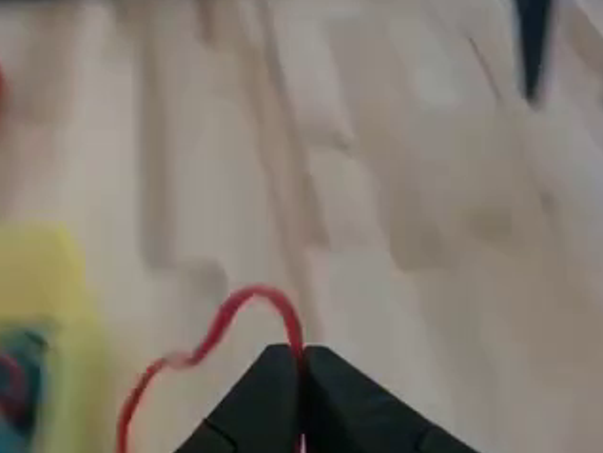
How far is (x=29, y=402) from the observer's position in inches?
10.04

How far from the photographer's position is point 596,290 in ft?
1.03

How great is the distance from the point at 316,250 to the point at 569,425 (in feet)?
0.47

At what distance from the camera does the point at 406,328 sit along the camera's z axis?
30.0 centimetres

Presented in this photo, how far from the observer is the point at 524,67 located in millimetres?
266

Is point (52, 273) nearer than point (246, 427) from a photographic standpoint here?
No

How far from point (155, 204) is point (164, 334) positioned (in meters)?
0.09

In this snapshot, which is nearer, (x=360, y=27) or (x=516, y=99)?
(x=516, y=99)

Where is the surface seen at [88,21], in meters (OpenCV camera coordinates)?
(-0.160, -0.153, 0.457)

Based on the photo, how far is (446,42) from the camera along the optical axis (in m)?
0.43

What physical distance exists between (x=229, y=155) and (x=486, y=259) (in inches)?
6.19

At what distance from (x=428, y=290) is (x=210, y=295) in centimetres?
11.0

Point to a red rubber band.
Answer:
(198, 353)

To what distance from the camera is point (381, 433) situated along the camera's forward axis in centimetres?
7.2

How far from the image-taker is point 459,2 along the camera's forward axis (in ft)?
1.51

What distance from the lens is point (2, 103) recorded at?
40.4 cm

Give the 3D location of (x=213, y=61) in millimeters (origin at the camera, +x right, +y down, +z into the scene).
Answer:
(-61, -112, 426)

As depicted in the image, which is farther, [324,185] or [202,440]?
[324,185]
